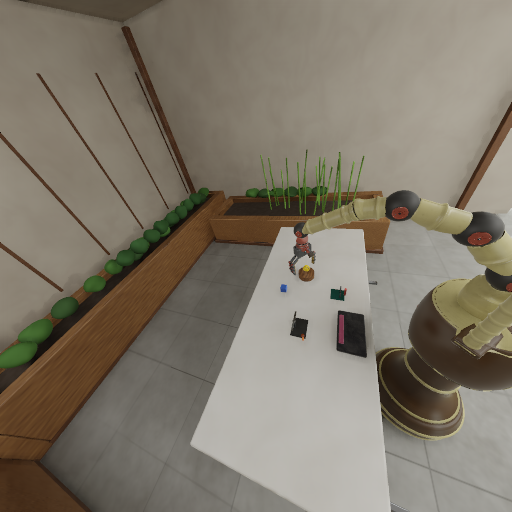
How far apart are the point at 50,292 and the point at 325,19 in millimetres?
4280

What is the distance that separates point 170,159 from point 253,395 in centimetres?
393.8

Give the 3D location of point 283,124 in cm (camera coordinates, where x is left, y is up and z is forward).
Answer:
(-40.5, 193.6, 277.9)

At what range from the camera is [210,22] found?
2.324 m

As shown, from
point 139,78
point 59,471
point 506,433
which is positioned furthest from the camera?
point 139,78

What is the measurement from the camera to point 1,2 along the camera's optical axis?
1696 millimetres

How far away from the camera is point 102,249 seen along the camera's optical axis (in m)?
2.614

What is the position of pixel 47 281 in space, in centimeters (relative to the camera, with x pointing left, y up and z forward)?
(234.7, -28.7, 212.5)

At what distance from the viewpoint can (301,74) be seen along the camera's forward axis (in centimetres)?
236.6

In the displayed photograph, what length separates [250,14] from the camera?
2174 millimetres

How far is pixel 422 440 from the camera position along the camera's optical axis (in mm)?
1231

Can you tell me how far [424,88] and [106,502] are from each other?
4.669 metres

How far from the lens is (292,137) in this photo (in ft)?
9.357

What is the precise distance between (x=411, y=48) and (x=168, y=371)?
413.4cm

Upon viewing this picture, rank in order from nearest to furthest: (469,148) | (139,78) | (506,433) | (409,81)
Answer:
1. (506,433)
2. (409,81)
3. (469,148)
4. (139,78)

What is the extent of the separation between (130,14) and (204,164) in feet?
6.320

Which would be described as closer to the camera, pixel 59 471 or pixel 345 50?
pixel 59 471

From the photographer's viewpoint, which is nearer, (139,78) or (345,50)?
(345,50)

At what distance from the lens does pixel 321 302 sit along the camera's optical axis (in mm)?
1289

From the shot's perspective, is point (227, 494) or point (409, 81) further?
point (409, 81)

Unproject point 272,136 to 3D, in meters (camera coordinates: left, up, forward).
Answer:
(-0.256, 1.855, 2.931)

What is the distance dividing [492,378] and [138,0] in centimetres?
440.4

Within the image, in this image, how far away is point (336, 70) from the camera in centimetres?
224.6
